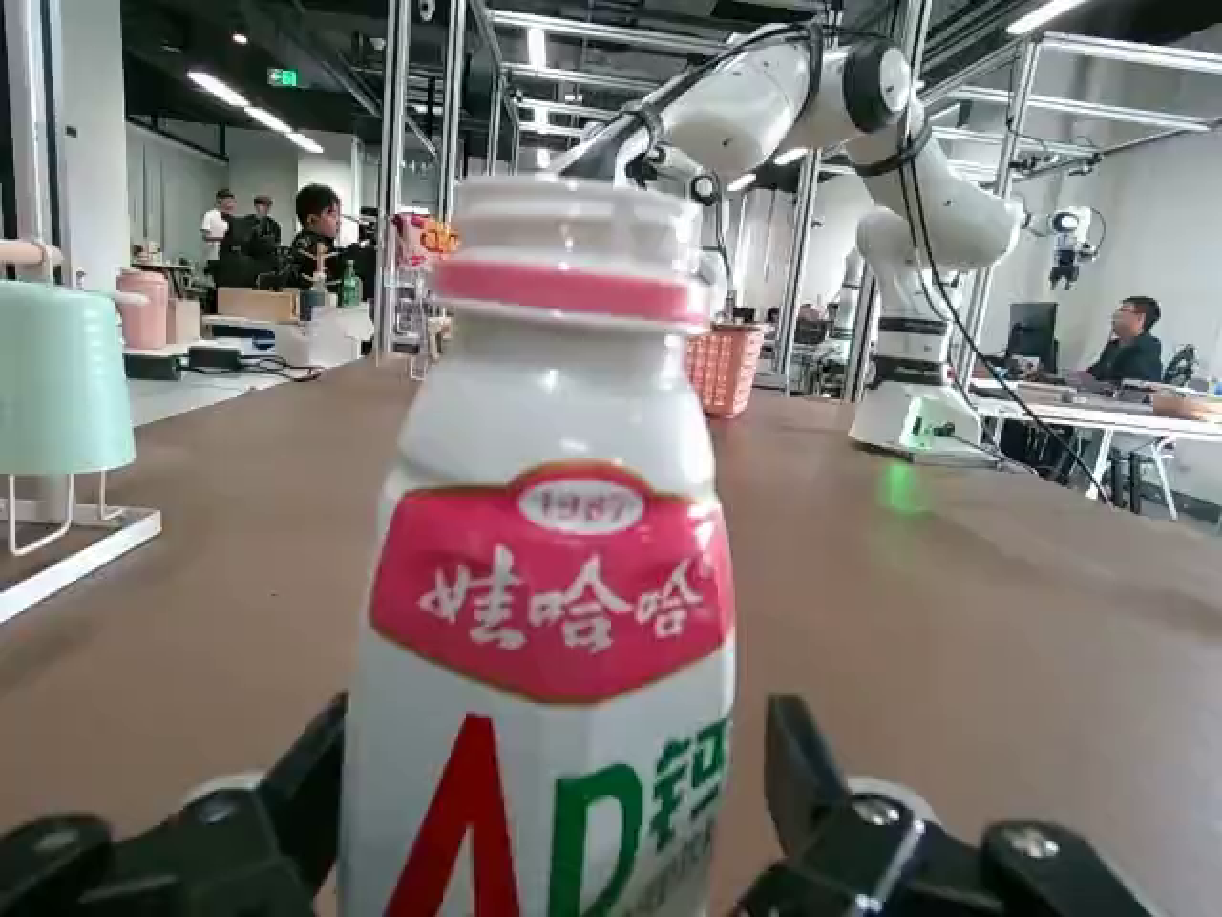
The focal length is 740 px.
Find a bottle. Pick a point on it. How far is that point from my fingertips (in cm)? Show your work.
Where the fingertips would meet: at (575, 709), depth ≈ 15.6 cm
Bottle: at (537, 753), depth ≈ 9.5 cm
Ahead = object depth − fingertip depth = 9.5 − 15.6 = -6.1 cm
Right of the fingertips ≈ -0.2 cm
Down from the fingertips ≈ -1.4 cm
Straight-line distance = √(ahead² + right² + down²) = √((-6.1)² + (-0.2)² + (-1.4)²) = 6.3 cm
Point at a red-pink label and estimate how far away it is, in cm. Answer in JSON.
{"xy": [569, 583], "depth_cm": 9.2}
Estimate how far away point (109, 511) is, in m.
0.487
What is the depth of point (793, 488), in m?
0.840
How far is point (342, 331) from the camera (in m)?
1.623
